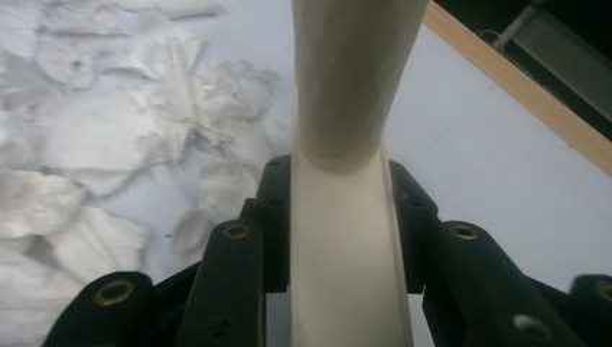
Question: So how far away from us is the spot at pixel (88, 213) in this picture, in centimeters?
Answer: 13.7 centimeters.

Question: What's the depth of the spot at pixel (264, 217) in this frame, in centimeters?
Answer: 8.1 centimeters.

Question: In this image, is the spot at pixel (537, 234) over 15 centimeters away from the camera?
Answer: Yep.

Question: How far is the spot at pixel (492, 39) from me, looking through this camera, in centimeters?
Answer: 132.2 centimeters.

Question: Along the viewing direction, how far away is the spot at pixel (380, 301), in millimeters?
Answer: 71 millimeters.

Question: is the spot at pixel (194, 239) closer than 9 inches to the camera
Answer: Yep.

